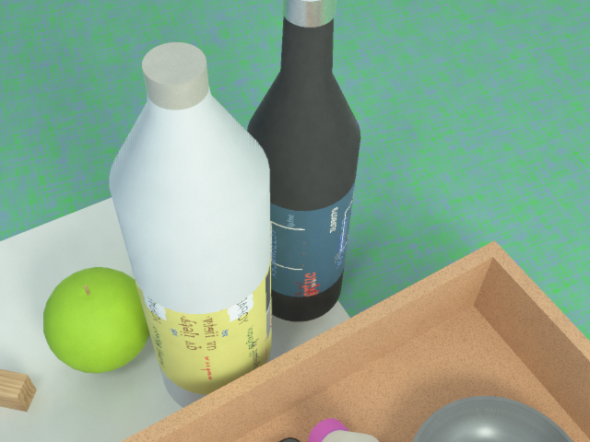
Prompt: Is the spot at pixel (303, 311) less than 50 inches from the camera?
Response: Yes.

Prompt: Given 27 inches, is the bottle at (195, 227) nearer the camera than that?
Response: Yes.

Prompt: How far would I have to move to get from the bottle at (195, 227) to the spot at pixel (397, 312) in a straight line?
Response: 8.6 inches.

Prompt: Camera-to-spot at pixel (397, 312) range?
Response: 21.5 inches.

Prompt: Give the depth of the spot at pixel (433, 404) relative to the camera.
Response: 22.5 inches.

Prompt: how far away is the spot at pixel (475, 411) from the camera in this shot
Response: 21.6 inches.

Prompt: Compute the norm of the vector from the spot at pixel (95, 367) to the spot at pixel (433, 404).
Response: 10.2 inches.

Prompt: For the spot at pixel (60, 320) and the spot at pixel (68, 250), whose distance to the camera is larger?
Response: The spot at pixel (68, 250).

